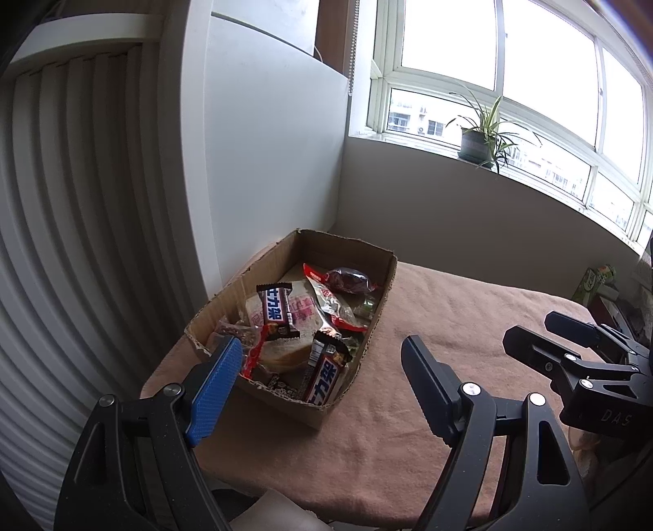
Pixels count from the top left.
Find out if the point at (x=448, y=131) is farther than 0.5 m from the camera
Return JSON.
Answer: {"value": true}
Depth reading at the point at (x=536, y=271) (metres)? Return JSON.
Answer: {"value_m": 0.710}
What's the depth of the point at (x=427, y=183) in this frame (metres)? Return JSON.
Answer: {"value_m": 0.729}
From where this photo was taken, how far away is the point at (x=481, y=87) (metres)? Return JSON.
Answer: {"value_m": 0.941}
